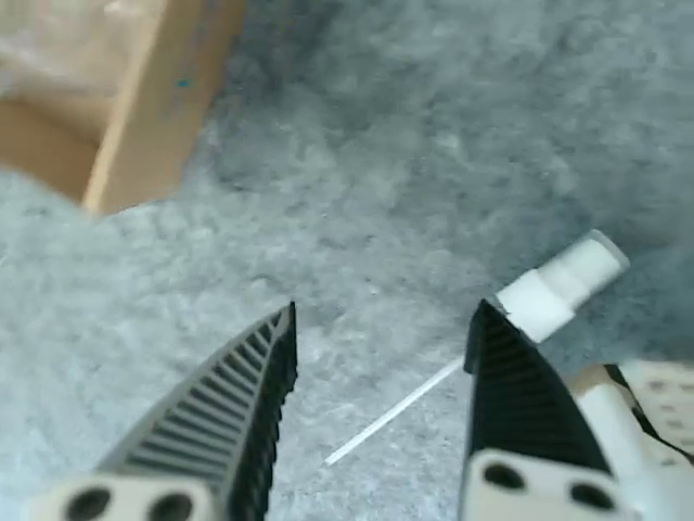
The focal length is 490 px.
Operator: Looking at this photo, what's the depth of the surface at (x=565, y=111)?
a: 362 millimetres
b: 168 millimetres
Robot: b
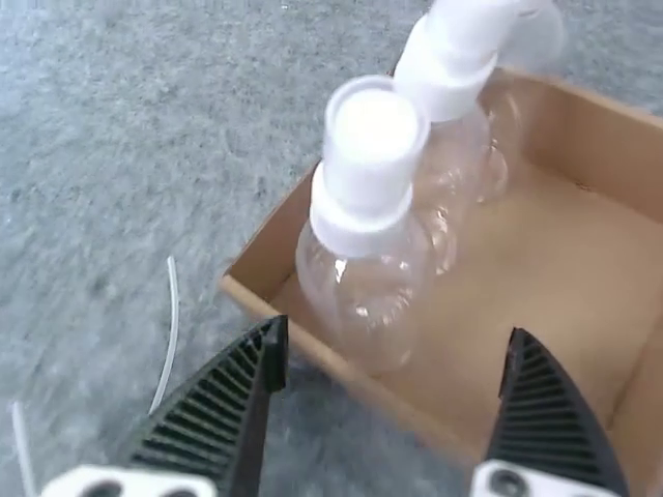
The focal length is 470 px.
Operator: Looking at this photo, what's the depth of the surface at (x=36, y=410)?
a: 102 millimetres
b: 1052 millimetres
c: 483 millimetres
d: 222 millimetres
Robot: d
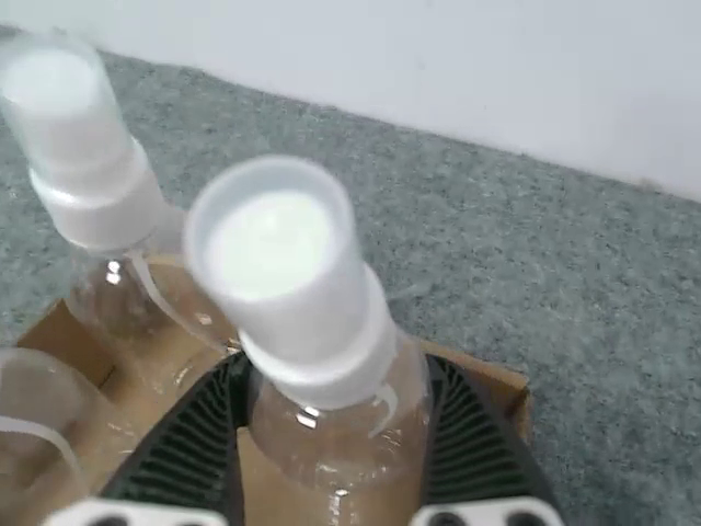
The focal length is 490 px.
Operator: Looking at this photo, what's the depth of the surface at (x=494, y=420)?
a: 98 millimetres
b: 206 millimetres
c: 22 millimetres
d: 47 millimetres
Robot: a
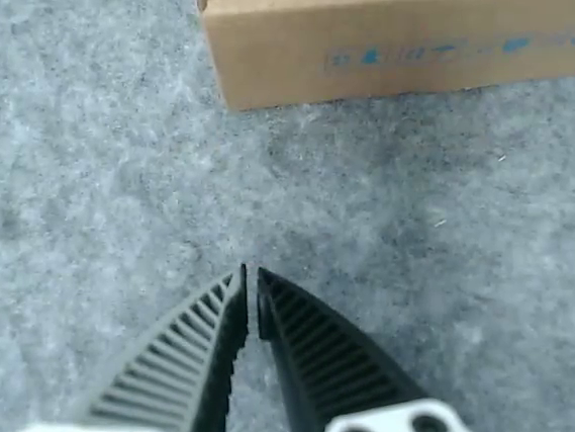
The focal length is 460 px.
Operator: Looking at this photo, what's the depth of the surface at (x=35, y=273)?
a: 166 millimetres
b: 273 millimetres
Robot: a
